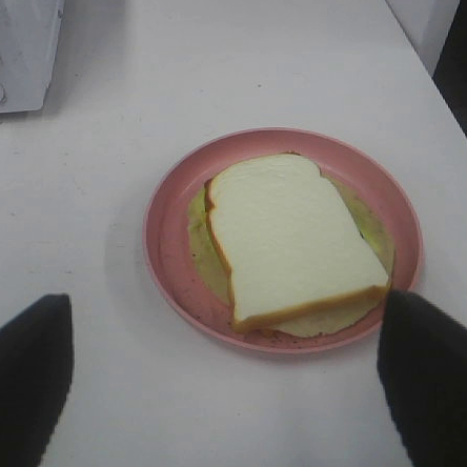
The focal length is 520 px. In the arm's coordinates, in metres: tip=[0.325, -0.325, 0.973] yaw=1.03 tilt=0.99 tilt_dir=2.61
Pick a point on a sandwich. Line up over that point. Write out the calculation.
Sandwich: at (295, 238)
Spot straight below the gripper: below the image
Gap right in the image ~ 0.052 m
Gap up in the image ~ 0.146 m
Image right, in the arm's axes = (cos(yaw), sin(yaw)) = (cos(1.03), sin(1.03)) = (0.515, 0.857)
Image up, in the arm's axes = (-sin(yaw), cos(yaw)) = (-0.857, 0.515)
Move = gap right * image right + gap up * image up = 0.052 * (0.515, 0.857) + 0.146 * (-0.857, 0.515) = (-0.098, 0.120) m
Target = tip + move = (0.325, -0.325) + (-0.098, 0.120) = (0.227, -0.205) m
Distance to move = sqrt((-0.098)**2 + 0.120**2) = 0.155 m
Lined up before the move (within 0.02 m)? 0.155 >= 0.02, so no
